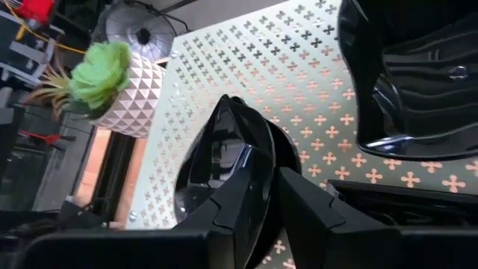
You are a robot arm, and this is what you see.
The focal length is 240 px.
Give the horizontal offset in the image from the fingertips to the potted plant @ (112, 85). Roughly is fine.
18cm left

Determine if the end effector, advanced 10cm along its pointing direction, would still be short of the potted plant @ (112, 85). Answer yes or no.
yes

